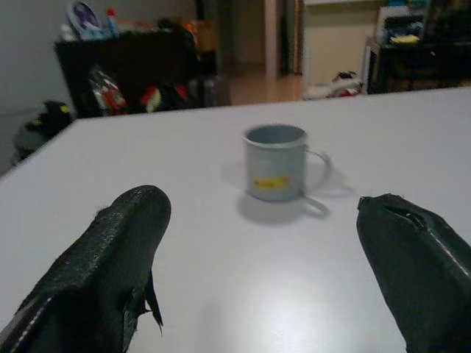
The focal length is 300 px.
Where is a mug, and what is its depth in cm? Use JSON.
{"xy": [275, 147], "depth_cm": 31.8}
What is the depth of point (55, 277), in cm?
5.8
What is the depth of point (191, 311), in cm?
24.1
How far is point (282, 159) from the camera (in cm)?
32.5
